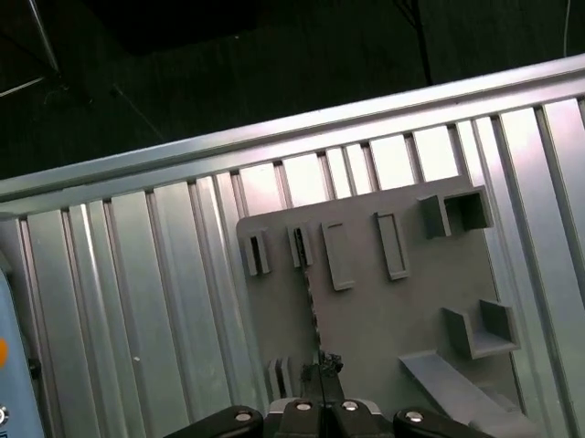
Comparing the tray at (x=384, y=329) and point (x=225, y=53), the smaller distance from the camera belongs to the tray at (x=384, y=329).
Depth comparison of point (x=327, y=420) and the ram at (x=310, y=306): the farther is the ram at (x=310, y=306).
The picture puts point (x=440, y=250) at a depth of 31.0 cm.
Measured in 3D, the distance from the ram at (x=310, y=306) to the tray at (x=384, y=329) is 6.7 cm.
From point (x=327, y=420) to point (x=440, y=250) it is 22.8 cm.
